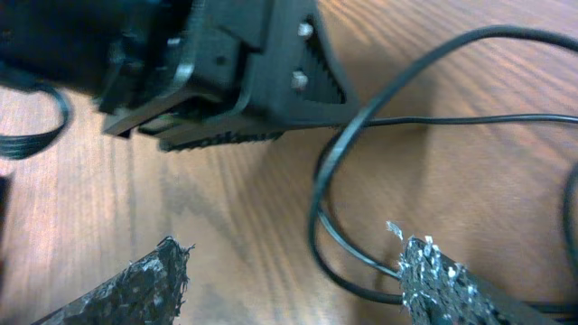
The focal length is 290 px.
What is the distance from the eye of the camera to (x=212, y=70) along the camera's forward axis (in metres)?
0.080

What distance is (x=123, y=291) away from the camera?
0.067 meters

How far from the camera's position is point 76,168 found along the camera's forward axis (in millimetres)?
288

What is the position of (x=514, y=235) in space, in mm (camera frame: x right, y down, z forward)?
(125, 41, 159)

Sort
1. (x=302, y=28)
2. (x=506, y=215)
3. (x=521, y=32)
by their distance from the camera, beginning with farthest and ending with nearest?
(x=521, y=32) > (x=506, y=215) > (x=302, y=28)

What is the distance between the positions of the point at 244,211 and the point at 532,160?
0.188 m

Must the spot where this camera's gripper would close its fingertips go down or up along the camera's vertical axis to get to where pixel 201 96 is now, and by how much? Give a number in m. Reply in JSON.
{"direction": "up", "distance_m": 0.053}

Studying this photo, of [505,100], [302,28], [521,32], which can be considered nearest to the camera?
[302,28]

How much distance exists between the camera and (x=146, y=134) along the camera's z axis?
0.124 meters

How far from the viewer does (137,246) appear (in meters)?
0.219

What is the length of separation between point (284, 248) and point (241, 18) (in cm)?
14.3

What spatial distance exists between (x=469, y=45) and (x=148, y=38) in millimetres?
253

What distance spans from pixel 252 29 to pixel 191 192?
171mm

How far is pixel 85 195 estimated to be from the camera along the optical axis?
0.865ft

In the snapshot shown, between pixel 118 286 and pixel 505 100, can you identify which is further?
pixel 505 100

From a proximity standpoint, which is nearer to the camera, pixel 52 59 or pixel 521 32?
pixel 52 59

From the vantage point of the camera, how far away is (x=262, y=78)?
0.094 meters

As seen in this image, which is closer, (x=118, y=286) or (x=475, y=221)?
(x=118, y=286)

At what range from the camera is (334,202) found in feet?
0.644

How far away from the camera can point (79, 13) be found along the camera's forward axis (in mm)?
80

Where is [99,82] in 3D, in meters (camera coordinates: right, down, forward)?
(-0.060, -0.025, 0.094)

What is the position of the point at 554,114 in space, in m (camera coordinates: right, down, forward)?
(0.176, -0.031, 0.190)

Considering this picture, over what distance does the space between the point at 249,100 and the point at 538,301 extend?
167 mm

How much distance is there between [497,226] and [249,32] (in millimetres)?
167

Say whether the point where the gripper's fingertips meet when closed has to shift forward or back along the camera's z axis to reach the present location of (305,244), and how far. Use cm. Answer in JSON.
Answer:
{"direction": "forward", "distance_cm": 9.2}

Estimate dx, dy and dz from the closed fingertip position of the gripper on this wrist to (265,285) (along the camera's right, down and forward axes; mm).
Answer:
(-12, 42, 84)

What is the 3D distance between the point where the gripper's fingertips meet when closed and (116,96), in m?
0.080
